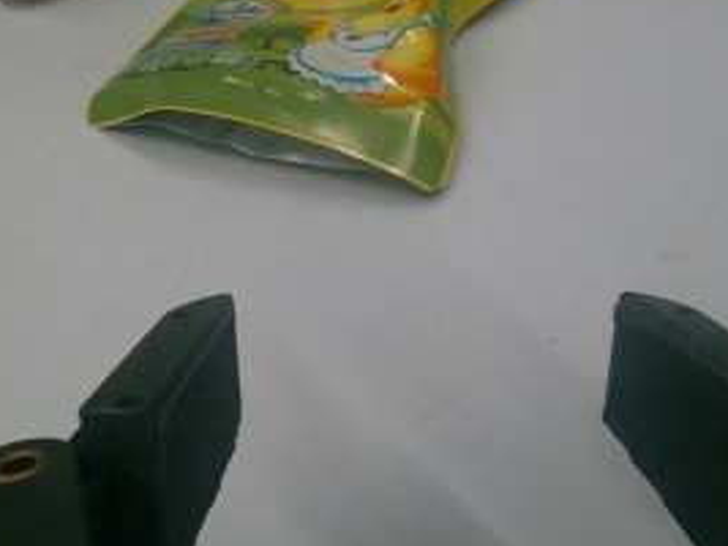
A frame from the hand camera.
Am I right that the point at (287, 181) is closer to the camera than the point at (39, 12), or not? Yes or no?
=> Yes.
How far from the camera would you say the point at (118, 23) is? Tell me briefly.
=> Around 0.283 meters.
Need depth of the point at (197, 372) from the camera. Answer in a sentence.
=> I'd say 0.077 meters.
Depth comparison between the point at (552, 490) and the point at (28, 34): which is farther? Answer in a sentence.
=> The point at (28, 34) is further away.
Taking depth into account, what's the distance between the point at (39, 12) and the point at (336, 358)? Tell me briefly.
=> approx 0.251 meters
